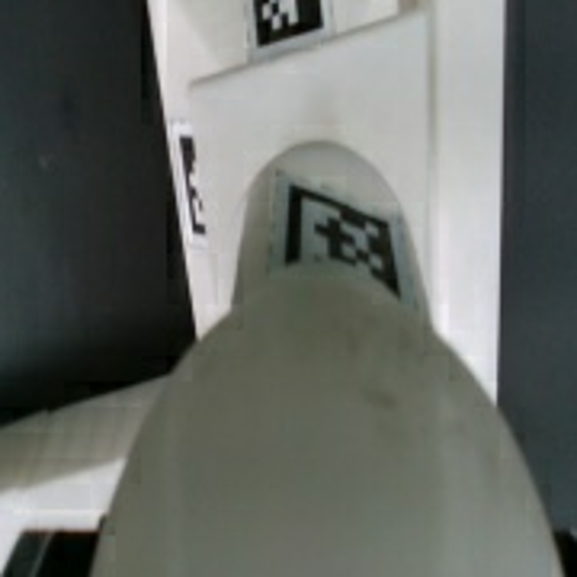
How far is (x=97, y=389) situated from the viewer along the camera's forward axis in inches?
7.94

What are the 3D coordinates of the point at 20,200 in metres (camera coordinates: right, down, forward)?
(-0.097, -0.018, 0.182)

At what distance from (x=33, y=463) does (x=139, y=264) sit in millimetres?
54

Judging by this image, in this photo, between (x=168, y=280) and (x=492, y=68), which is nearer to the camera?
(x=492, y=68)

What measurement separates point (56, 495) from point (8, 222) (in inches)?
2.33

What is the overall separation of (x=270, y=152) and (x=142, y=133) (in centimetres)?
7.8

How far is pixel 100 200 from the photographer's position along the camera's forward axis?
0.605ft

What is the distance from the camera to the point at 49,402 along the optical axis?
0.20 meters

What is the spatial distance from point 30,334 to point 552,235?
0.671 ft

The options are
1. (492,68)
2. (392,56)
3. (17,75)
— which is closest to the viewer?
(392,56)

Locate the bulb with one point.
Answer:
(328, 459)

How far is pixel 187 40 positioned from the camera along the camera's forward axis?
0.516 feet

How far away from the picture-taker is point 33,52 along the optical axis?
0.17 metres

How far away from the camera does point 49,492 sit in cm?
17.4

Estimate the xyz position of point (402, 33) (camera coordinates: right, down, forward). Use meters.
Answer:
(0.026, -0.032, 0.116)

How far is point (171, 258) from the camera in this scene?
0.19 m

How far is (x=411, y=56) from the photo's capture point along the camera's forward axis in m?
0.12

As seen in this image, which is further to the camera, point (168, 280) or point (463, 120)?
point (168, 280)
